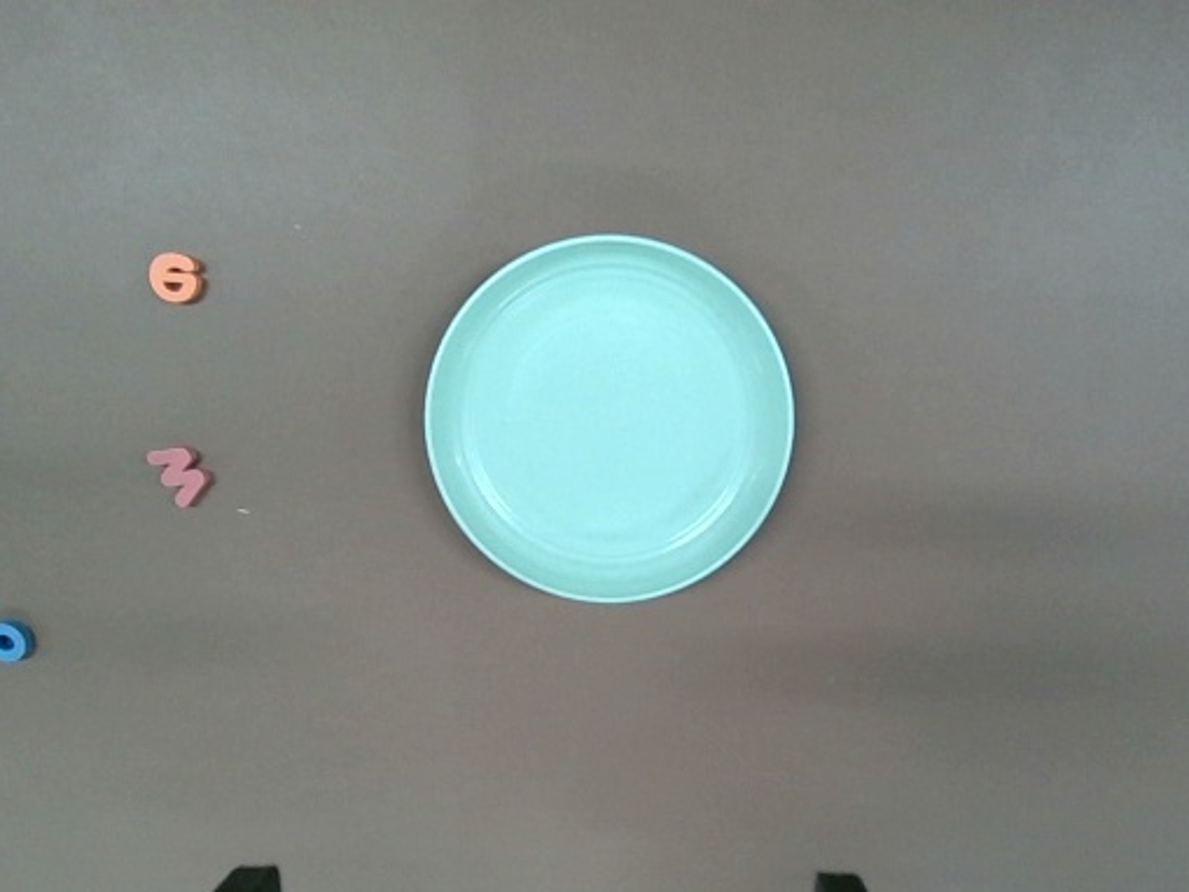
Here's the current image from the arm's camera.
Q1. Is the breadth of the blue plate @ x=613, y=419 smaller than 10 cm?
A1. No

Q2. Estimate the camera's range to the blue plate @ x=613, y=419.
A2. Roughly 50.6 cm

